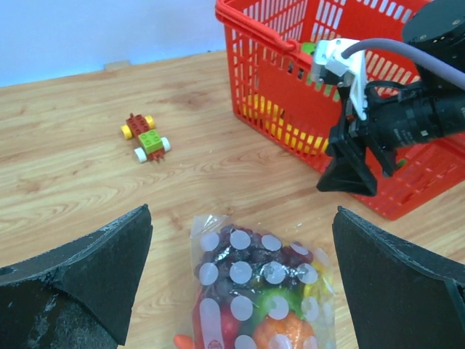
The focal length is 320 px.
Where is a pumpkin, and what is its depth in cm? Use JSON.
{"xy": [288, 332], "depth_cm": 33.2}
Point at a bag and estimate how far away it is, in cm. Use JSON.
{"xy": [264, 305], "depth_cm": 34.8}
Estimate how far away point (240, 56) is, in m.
0.513
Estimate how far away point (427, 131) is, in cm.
29.1
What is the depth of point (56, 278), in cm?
7.3
